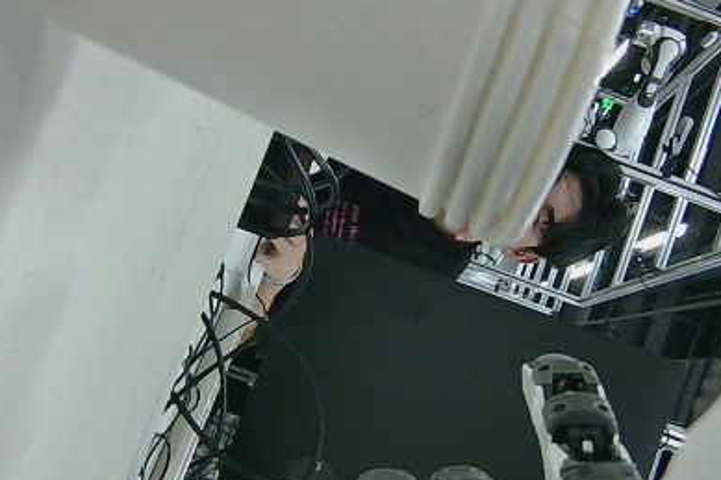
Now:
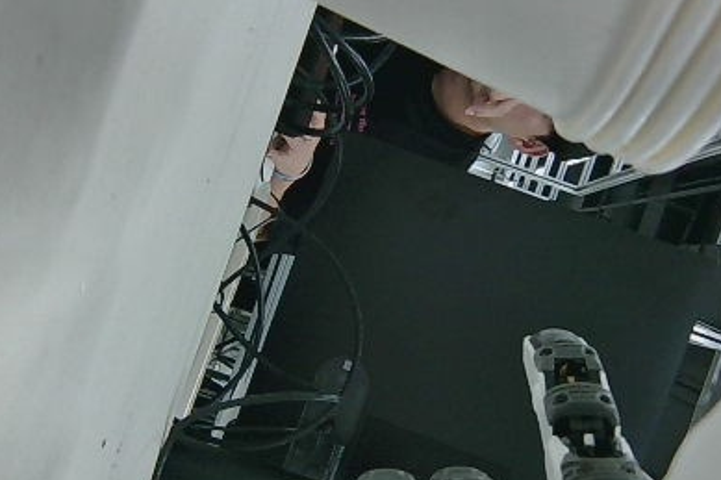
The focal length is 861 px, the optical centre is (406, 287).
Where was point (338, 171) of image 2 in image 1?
[309, 272]
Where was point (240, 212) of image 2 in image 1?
[197, 305]
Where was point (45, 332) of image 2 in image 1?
out of view
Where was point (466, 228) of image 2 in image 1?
[435, 329]
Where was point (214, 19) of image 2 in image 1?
[147, 115]
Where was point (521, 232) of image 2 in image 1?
[490, 334]
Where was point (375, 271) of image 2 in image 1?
[345, 370]
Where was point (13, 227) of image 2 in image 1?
out of view
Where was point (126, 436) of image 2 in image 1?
out of view
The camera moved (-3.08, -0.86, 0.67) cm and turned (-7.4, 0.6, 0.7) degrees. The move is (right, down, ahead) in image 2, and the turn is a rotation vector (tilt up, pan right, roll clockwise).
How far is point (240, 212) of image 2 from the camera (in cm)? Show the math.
Match in image 1: (197, 305)
Lens distortion: small
Without the rotation = (197, 305) rotated by (7.4, -0.6, -0.7) degrees = (186, 196)
Shift in x = 186 - 240 = -54 px
Pixels from centre = 186 - 406 = -220 px
Depth = (focal length · move right - pixels from centre · move ahead) / shift = (861 · (-3.08) - (-220) · 0.67) / (-54) = (-2651.88 - (-147.4)) / (-54) = -2504.48 / (-54) = 46.4 cm
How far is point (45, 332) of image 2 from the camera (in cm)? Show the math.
Match in image 1: out of view, so can't triangulate
Depth by eye ≈ 22.2 cm
